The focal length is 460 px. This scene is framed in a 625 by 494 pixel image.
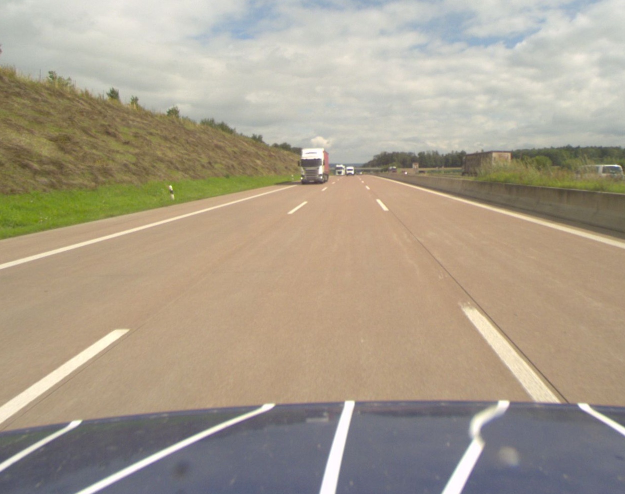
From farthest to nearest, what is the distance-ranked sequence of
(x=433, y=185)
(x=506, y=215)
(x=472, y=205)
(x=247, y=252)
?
(x=433, y=185) → (x=472, y=205) → (x=506, y=215) → (x=247, y=252)

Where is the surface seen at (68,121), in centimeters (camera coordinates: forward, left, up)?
(3385, 1756, 932)

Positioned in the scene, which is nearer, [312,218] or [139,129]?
[312,218]

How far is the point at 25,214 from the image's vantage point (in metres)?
18.3

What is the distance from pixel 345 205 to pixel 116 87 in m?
50.6

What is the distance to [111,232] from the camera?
46.0 feet

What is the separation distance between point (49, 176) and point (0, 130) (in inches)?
188

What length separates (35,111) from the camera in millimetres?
31473

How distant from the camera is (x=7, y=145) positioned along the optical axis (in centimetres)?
2395

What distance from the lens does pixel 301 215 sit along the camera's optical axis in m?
16.6

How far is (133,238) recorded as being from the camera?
501 inches

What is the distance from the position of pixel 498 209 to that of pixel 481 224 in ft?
15.0

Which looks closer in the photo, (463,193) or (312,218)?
(312,218)

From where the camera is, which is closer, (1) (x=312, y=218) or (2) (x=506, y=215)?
(2) (x=506, y=215)

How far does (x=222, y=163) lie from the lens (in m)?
57.3

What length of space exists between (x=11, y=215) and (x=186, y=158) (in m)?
30.5

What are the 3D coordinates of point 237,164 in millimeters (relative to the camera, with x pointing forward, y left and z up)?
(64743, 10331, 11936)

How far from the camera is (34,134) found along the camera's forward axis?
2790 cm

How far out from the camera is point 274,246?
407 inches

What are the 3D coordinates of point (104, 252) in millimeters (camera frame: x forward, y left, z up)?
(10426, 4418, -31)

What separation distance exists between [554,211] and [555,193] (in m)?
0.53

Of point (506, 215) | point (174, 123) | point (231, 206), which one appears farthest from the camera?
point (174, 123)

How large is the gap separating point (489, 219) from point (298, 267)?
779cm
